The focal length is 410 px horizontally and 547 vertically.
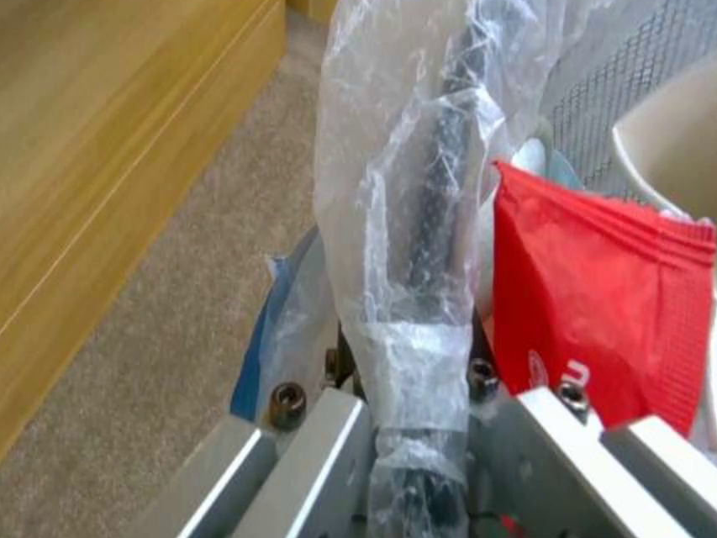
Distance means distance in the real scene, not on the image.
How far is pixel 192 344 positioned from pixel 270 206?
0.16 m

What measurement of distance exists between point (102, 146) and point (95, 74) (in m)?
0.08

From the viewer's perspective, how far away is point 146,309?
1.390ft

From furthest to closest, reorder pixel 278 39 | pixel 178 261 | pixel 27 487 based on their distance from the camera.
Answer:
pixel 278 39, pixel 178 261, pixel 27 487

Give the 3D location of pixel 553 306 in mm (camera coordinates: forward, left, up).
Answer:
(117, -56, -8)

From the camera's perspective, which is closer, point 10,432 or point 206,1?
point 10,432

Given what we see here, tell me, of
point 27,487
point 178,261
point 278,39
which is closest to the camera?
point 27,487

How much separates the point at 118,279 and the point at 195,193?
11.8cm

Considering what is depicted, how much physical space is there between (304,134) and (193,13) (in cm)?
17.1

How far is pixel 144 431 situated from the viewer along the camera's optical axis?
37.3 cm

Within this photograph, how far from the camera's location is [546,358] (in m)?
0.12

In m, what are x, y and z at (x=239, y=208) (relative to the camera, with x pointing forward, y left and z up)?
(0.495, 0.144, 0.054)

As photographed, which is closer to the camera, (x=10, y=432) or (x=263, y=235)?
(x=10, y=432)

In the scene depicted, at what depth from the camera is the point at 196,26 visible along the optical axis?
487 millimetres

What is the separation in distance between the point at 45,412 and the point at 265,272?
22.7cm

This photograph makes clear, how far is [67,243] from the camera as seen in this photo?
36.0cm

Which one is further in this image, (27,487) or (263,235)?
(263,235)

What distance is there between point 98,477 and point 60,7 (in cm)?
42.2

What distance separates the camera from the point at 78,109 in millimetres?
414

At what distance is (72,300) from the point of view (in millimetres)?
376

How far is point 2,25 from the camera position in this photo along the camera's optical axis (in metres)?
0.46

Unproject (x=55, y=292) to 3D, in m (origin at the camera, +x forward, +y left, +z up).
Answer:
(0.358, 0.271, -0.015)

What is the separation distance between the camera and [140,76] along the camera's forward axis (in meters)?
0.45
